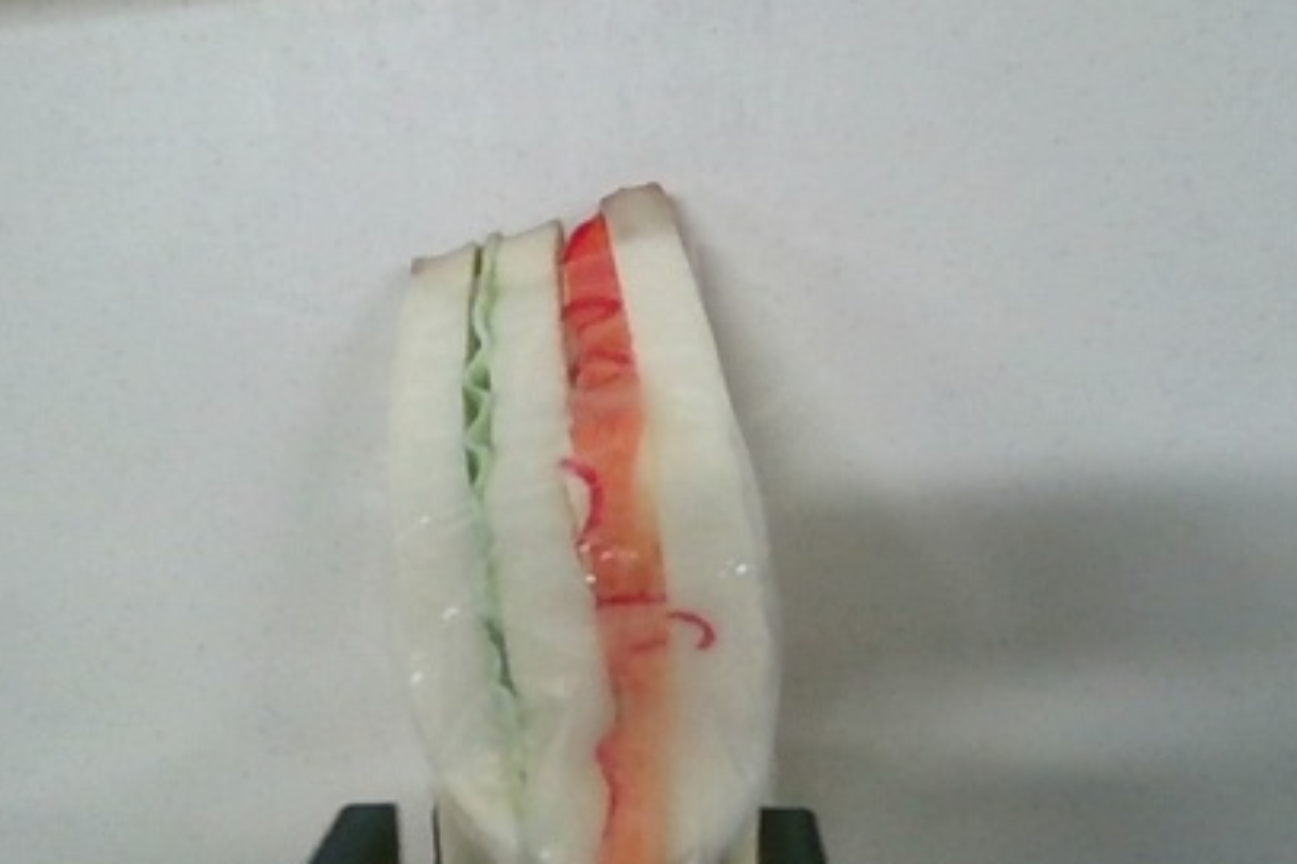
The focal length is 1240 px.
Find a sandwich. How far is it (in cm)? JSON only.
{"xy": [578, 648], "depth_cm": 15.2}
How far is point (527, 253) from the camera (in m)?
0.192
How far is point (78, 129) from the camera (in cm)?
21.7
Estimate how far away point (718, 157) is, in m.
0.211
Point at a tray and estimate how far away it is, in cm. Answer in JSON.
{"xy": [1241, 167], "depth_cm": 20.5}
